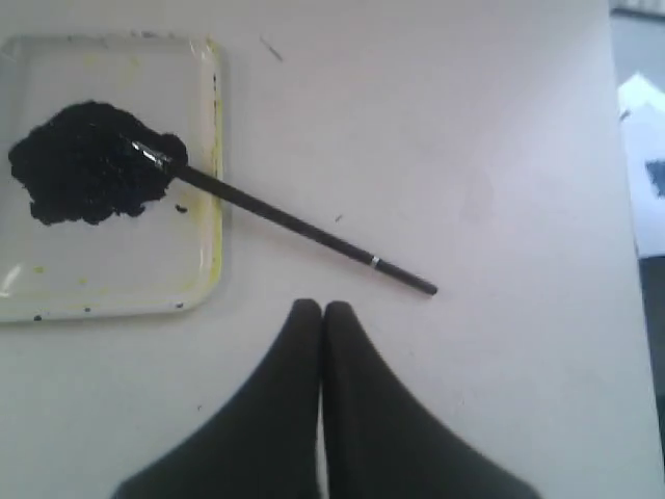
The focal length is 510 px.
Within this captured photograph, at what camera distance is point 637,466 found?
1.156 feet

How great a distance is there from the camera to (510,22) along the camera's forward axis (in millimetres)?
529

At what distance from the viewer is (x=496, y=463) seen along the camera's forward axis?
60mm

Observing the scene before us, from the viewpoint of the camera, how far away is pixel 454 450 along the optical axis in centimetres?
6.4

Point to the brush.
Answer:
(301, 227)

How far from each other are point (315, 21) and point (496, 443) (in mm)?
406

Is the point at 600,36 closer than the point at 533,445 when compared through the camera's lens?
No

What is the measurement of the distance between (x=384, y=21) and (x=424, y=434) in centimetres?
50.8

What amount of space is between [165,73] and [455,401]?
1.208ft

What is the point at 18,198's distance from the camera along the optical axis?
41.3 centimetres

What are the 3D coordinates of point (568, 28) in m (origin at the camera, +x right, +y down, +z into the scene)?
(0.244, -0.204, 0.532)

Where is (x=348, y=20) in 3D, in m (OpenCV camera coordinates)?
(0.017, -0.206, 0.514)

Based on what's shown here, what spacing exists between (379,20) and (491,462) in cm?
51.5

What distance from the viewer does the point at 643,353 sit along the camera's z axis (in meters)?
0.39

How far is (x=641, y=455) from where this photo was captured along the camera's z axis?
355mm

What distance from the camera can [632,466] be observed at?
1.155 ft
